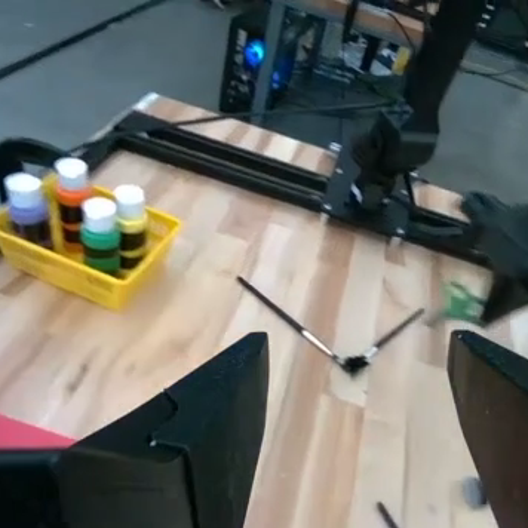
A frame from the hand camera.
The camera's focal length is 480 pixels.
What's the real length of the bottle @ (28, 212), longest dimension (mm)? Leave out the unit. 65
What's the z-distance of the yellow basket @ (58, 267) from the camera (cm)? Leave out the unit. 45.2
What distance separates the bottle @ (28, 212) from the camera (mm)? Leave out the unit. 441
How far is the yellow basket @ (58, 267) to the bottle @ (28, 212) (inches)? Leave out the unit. 2.2
